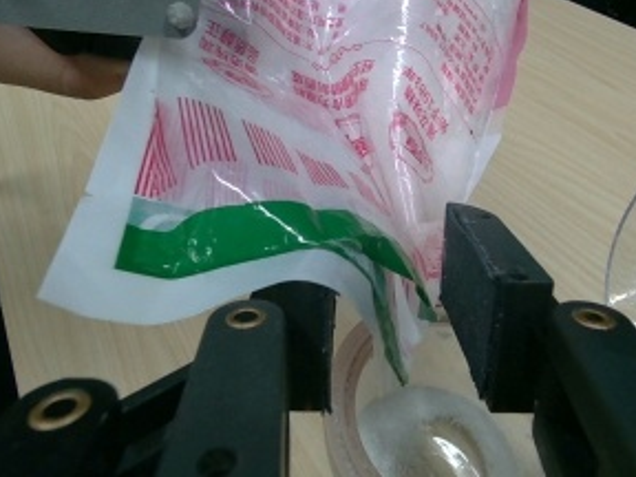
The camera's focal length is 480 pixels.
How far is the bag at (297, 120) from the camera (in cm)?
13.4
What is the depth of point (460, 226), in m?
0.094
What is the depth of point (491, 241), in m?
0.088
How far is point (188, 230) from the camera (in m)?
0.108
